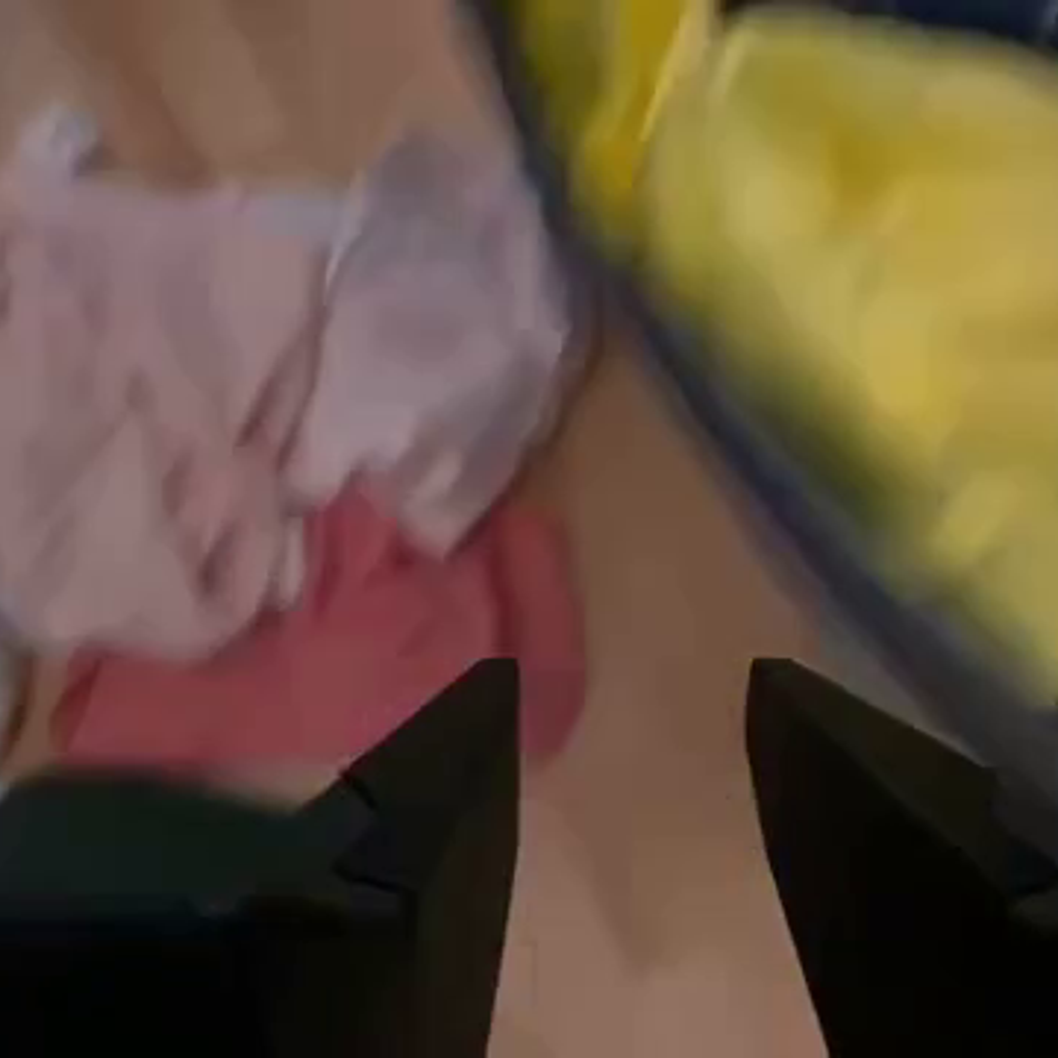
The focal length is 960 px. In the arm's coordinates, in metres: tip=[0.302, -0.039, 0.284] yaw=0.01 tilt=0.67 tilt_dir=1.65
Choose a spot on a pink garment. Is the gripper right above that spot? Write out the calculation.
Pink garment: at (351, 659)
Going straight down, the gripper lands at: (612, 800)
Offset right in the picture ≈ -0.099 m
Offset up in the picture ≈ 0.051 m
Picture right, in the arm's axes = (cos(yaw), sin(yaw)) = (cos(0.01), sin(0.01)) = (1.000, 0.010)
Picture up, in the arm's axes = (-sin(yaw), cos(yaw)) = (-0.010, 1.000)
Move = offset right * picture right + offset up * picture up = -0.099 * (1.000, 0.010) + 0.051 * (-0.010, 1.000) = (-0.100, 0.050) m
Goal = tip + move = (0.302, -0.039) + (-0.100, 0.050) = (0.202, 0.011) m
Length of the move = sqrt((-0.100)^2 + 0.050^2) = 0.112 m
Lined up (within 0.02 m)? 0.112 >= 0.02, so no
